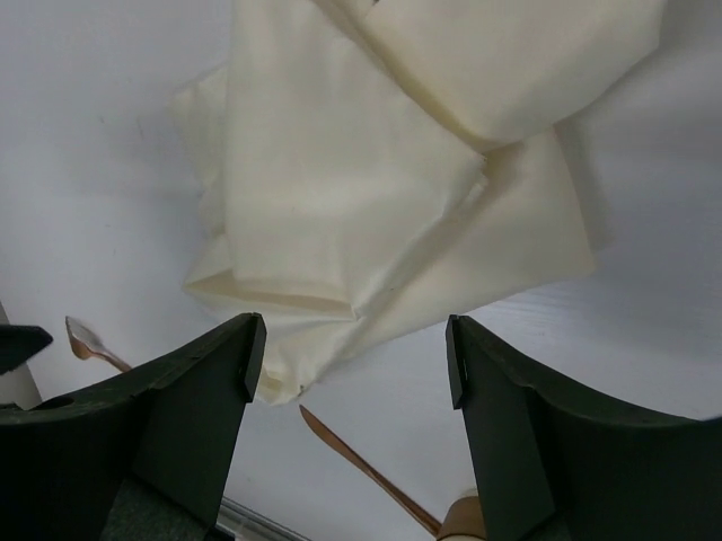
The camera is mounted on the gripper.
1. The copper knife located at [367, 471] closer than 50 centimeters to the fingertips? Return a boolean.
True
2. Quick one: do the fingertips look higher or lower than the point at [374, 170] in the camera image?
Lower
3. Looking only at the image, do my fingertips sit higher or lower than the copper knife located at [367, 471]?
Higher
